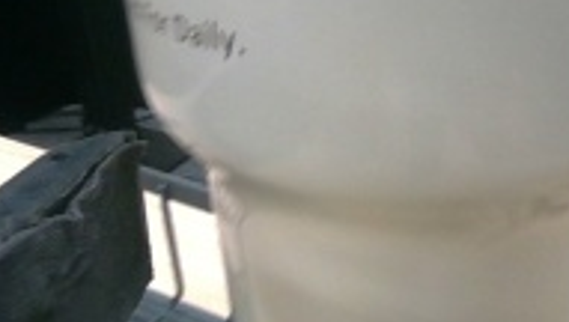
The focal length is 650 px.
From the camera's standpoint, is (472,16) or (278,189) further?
(278,189)

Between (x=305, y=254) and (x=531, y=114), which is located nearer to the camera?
(x=531, y=114)

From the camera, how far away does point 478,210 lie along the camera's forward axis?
0.085 metres

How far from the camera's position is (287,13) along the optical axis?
0.075 metres

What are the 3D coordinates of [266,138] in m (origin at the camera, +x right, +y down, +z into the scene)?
(-0.002, -0.003, 0.086)

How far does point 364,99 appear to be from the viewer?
7.6cm

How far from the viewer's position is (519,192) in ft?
0.270

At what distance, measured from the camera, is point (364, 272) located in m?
0.097

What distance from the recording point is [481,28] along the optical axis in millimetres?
70

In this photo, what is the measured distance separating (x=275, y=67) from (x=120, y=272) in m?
0.033

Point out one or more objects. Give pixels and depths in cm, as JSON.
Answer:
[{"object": "cream tumbler", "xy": [421, 52], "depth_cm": 7.2}]

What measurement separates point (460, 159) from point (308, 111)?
0.77 inches

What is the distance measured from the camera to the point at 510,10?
68 mm

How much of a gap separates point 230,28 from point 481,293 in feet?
0.178

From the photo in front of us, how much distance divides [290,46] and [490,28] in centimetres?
2.3

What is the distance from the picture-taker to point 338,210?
90 mm

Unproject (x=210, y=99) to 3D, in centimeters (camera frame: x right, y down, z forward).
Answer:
(-1.0, -0.8, 9.0)
